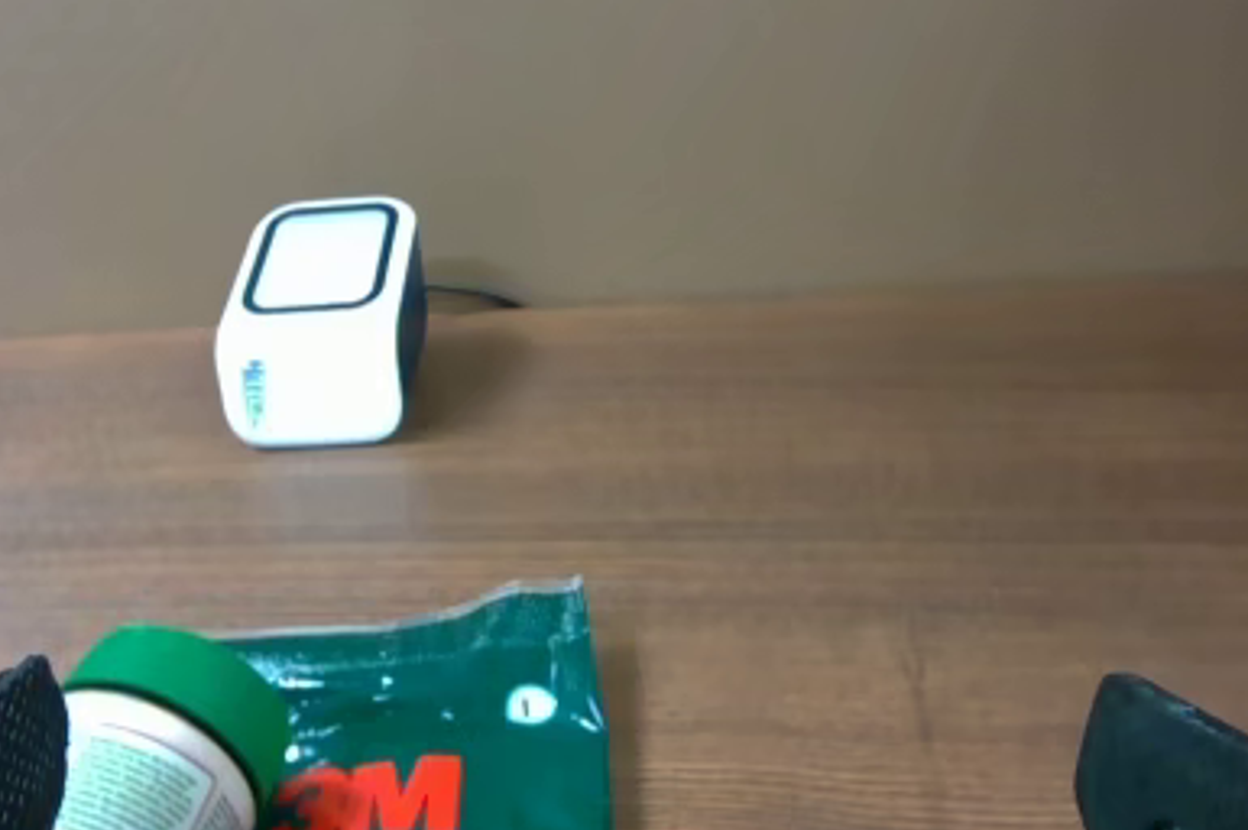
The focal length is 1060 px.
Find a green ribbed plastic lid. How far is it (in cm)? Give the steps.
Location: (170, 666)
Edges: (103, 642), (288, 750)
Apparent span = √((288 - 103)² + (750 - 642)²) = 214 px
Real span ≈ 5.8 cm
Distance from the camera = focal length × real span / apparent span = 1060 × 5.8 / 214 = 28.7 cm
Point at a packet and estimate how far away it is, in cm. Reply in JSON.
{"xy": [435, 825], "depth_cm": 29.0}
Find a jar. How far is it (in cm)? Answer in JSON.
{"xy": [176, 757], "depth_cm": 26.3}
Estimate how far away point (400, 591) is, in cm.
41.1
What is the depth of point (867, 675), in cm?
34.8
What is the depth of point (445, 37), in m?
0.577
